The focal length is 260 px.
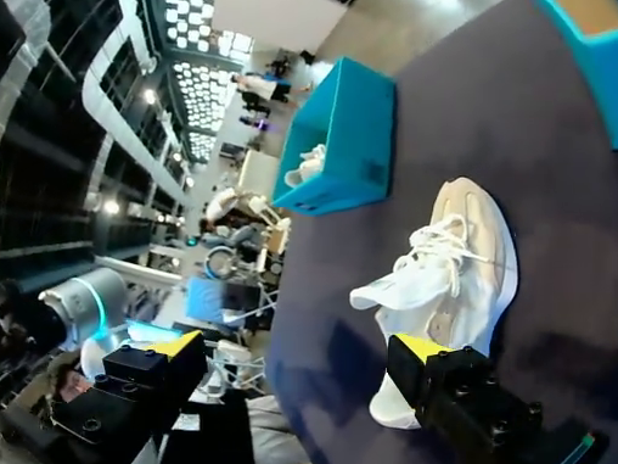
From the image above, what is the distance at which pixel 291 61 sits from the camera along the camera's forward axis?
18.300 ft

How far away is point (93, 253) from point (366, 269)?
24.362 ft

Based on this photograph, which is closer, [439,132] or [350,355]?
[439,132]

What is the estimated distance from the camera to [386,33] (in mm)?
2205

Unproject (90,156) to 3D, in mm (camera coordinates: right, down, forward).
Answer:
(-4977, -1826, 4107)

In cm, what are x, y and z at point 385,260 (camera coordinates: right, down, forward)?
(13.6, 4.9, 44.1)

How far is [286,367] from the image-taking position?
0.735 meters

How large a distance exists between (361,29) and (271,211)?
3.062 m

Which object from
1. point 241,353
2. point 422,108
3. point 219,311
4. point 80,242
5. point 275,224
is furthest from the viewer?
point 80,242

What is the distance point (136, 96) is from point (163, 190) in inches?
117.22

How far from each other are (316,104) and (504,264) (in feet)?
2.080

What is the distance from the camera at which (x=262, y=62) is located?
5.556m

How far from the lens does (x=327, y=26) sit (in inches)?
165.17

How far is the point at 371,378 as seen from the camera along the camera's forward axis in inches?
14.91

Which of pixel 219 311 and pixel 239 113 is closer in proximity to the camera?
pixel 219 311

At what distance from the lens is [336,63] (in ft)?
1.586

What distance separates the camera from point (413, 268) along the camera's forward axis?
215 millimetres
